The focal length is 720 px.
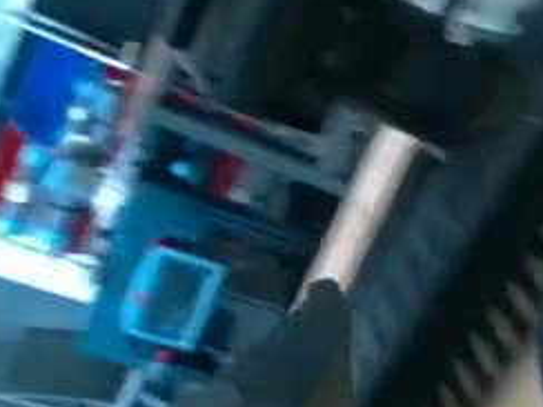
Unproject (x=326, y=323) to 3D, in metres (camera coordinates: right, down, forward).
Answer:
(0.007, 0.015, 0.088)

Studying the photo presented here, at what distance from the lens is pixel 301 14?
28.4 cm

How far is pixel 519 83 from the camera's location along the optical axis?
271mm

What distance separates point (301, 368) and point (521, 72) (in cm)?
22.9

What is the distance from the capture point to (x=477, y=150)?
0.955ft

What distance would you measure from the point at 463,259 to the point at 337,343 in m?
0.21

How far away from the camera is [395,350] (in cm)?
31.2

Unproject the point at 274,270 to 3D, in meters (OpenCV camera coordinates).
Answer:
(0.022, 0.237, 2.609)

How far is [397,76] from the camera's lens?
0.30 metres

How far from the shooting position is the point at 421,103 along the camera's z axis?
307 mm

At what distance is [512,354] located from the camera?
0.27 metres

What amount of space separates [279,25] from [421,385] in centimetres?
16.3

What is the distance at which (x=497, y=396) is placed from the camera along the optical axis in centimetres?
27.0

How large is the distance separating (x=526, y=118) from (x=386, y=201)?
0.406 feet

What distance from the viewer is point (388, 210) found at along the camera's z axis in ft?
1.20

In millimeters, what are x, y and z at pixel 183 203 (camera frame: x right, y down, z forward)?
(-291, -2, 2551)
